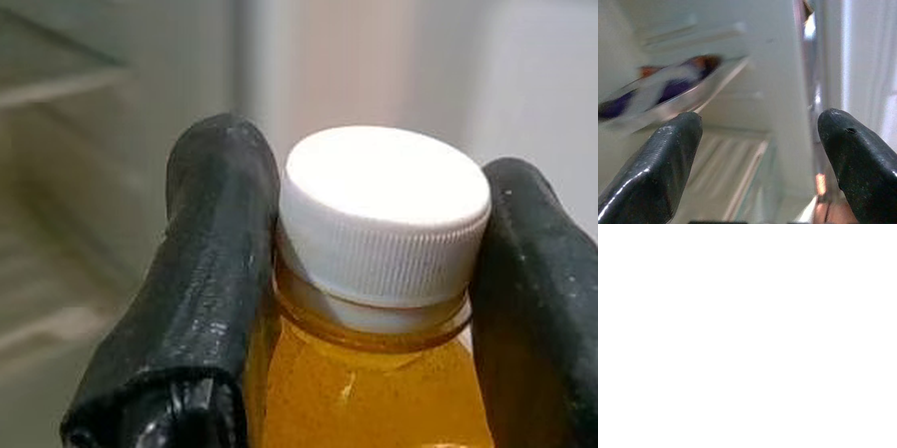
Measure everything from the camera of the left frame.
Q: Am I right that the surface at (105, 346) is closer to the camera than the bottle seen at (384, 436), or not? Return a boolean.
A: True
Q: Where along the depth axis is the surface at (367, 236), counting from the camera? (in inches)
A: 3.0
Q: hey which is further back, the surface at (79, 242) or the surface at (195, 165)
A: surface at (79, 242)
